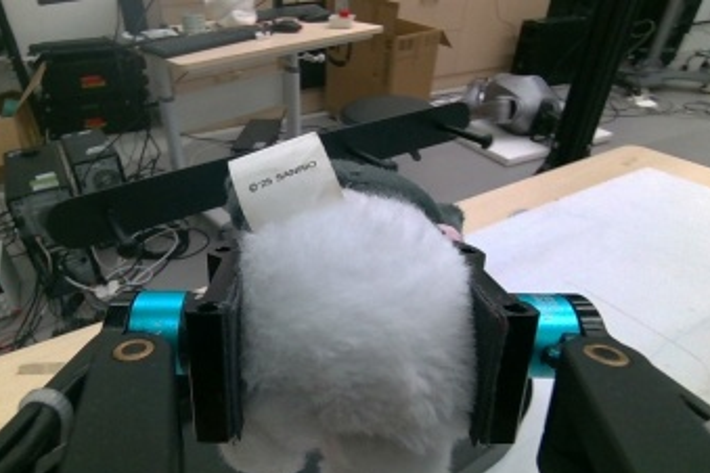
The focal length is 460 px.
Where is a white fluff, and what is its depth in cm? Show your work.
Pixel: (346, 335)
Endpoints: (242, 336), (473, 358)
Span in the image = √((473 − 242)² + (358 − 336)²) = 232 px
True span ≈ 4.1 cm
Distance from the camera = focal length × true span ÷ span in the image = 460 × 4.1 ÷ 232 = 8.1 cm
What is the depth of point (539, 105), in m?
2.232
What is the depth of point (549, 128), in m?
2.239
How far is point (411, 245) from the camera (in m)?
0.087
